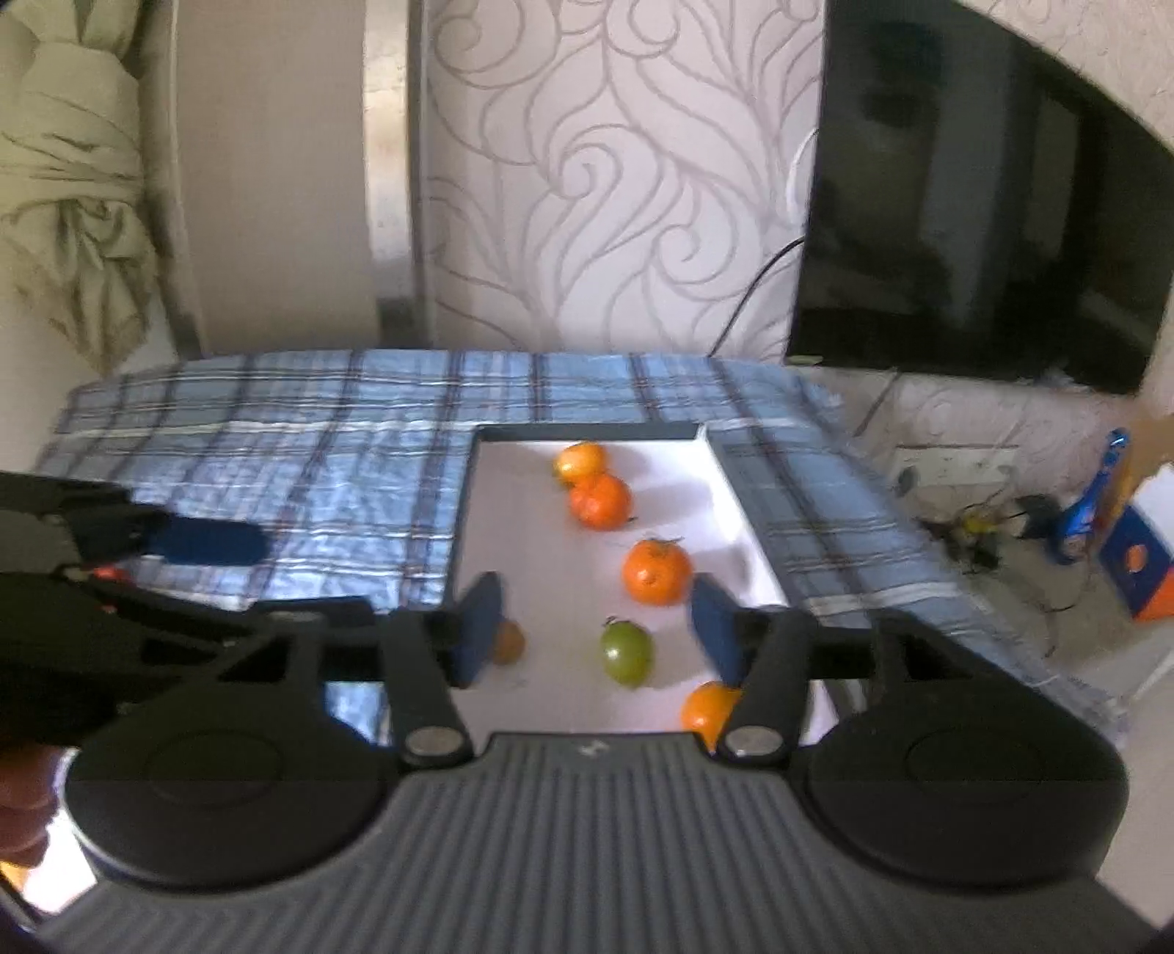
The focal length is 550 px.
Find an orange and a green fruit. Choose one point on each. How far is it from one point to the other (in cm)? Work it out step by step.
Orange: pixel (585, 459), depth ≈ 37.6 cm
Green fruit: pixel (629, 650), depth ≈ 24.0 cm
Offset across the image ≈ 9.0 cm
Depth offset = 37.6 − 24.0 = 13.6 cm
Total distance = √(offset across the image² + depth offset²) = √(9.0² + 13.6²) = 16.3 cm
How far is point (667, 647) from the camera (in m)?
0.269
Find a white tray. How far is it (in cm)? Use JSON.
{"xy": [560, 568], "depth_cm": 32.0}
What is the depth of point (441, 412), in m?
0.482
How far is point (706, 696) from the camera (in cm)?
21.5
